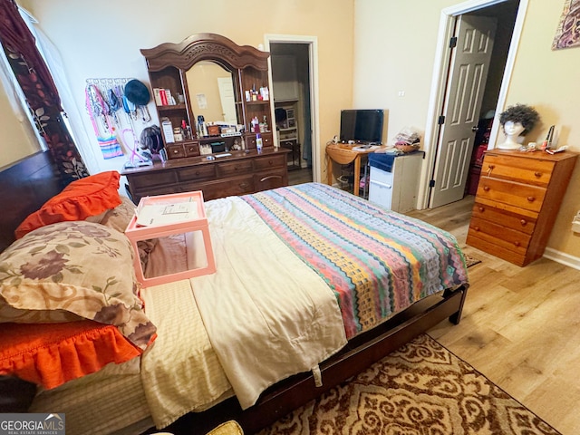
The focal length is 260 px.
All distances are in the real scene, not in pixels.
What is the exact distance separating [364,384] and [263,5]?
3.81 meters

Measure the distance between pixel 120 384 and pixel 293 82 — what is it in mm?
5268

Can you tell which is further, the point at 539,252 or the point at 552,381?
the point at 539,252

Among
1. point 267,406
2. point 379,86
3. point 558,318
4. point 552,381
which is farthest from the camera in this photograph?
point 379,86

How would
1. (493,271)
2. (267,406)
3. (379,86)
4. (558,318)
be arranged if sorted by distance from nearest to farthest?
(267,406) → (558,318) → (493,271) → (379,86)

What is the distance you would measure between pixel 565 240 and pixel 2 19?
4282 millimetres

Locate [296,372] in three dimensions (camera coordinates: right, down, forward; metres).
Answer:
(0.03, 0.63, 1.07)

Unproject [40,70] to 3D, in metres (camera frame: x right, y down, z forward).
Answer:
(-1.68, -0.99, 1.75)

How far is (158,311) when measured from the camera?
103cm

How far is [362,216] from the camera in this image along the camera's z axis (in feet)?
5.65

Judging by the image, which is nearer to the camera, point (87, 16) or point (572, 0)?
point (572, 0)

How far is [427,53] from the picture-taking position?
2.89 meters

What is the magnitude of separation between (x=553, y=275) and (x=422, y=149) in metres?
1.77

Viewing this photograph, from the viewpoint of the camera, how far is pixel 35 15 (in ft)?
7.68

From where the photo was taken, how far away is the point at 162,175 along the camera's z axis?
2648mm

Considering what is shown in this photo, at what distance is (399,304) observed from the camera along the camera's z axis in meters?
1.28

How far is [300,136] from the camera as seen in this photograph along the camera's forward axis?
5.46 meters

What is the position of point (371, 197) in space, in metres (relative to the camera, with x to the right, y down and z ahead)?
(1.09, -0.27, 3.50)

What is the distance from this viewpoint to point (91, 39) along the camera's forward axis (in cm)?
254

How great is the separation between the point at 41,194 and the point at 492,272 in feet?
10.6

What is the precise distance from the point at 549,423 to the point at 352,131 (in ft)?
11.4

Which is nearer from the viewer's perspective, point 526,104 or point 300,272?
point 300,272

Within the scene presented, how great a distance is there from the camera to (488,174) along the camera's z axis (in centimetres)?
228
